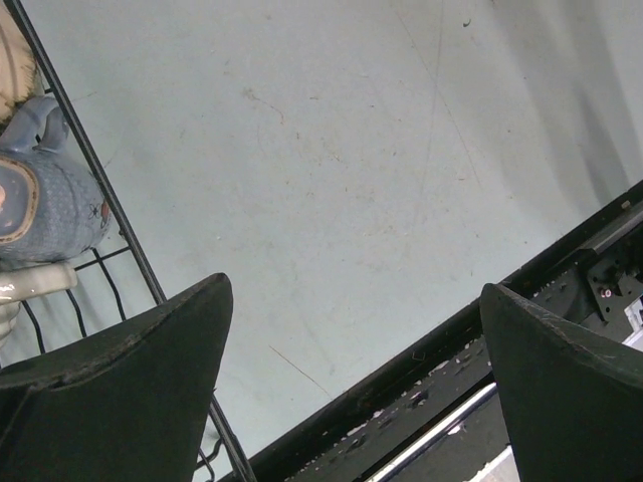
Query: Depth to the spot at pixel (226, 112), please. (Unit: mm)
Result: 362 mm
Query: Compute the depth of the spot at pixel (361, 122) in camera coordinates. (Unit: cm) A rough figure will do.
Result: 40 cm
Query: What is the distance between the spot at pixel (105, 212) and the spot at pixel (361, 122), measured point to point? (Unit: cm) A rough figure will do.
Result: 22 cm
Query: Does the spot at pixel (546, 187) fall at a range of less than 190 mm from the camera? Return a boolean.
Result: false
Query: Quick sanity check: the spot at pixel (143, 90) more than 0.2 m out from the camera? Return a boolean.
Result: true
